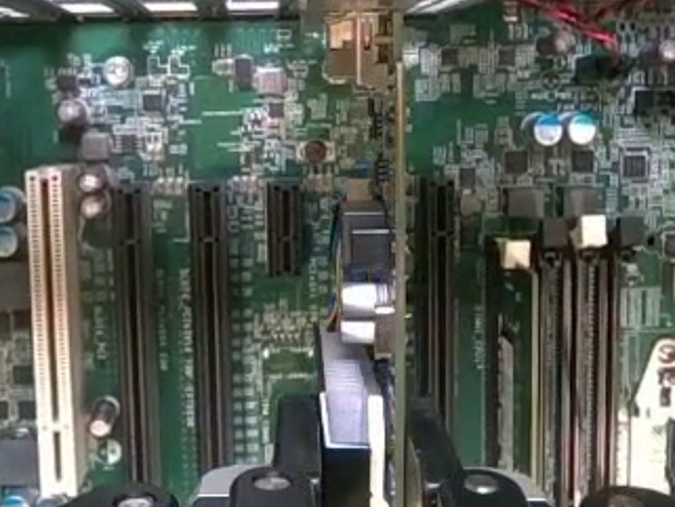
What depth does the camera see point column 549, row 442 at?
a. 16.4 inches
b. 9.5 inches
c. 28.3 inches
b.
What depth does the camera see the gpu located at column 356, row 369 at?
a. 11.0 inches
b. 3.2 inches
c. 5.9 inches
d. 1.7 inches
c.
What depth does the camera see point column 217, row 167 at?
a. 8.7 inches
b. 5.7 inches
a.
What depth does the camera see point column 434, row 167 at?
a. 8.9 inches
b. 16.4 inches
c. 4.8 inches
a.
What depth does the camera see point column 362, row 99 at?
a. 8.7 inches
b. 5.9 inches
a.
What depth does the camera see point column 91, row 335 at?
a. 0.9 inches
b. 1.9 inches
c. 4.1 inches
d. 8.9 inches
d.
